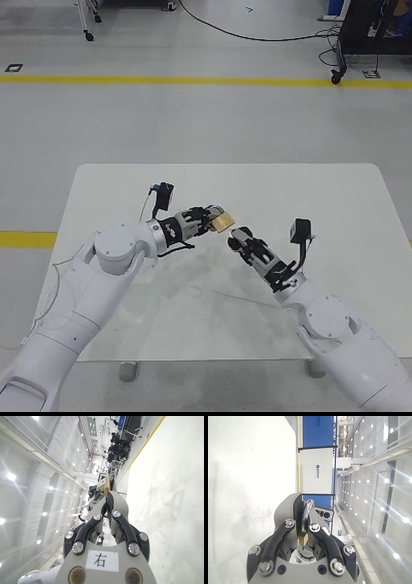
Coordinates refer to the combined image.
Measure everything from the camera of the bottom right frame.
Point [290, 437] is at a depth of 0.50m.
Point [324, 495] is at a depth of 3.13m.
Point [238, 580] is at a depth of 0.22m.
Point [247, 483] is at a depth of 0.24m.
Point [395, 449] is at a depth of 3.87m.
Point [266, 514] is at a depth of 0.33m.
